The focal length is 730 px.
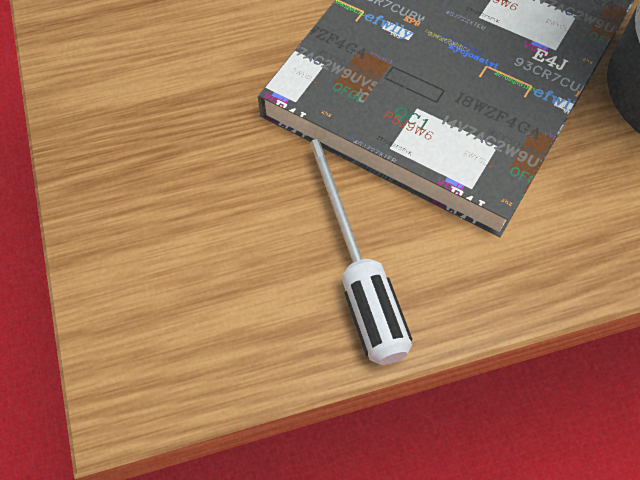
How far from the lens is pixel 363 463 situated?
95.7 centimetres

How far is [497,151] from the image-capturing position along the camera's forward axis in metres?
0.340

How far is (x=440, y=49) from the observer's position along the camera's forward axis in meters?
0.369

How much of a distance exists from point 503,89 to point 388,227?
8.9 cm

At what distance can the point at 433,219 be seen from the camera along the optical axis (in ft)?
1.132

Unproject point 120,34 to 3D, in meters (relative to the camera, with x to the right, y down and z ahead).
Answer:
(-0.109, -0.112, 0.399)

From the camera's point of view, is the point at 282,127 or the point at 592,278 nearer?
the point at 592,278

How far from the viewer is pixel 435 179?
0.334 metres

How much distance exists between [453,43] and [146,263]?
0.613 ft

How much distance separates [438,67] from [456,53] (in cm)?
1.3

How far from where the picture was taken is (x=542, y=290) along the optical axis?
32.8 centimetres

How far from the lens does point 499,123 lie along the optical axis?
13.69 inches

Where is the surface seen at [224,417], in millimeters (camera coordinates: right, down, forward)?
(-40, 74, 304)

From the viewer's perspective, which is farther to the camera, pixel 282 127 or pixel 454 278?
pixel 282 127

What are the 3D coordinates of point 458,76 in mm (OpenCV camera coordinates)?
(68, -80, 361)

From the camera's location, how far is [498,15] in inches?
14.90

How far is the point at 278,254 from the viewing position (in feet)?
1.108

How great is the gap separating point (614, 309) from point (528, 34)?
14.6cm

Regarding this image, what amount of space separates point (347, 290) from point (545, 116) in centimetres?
12.9
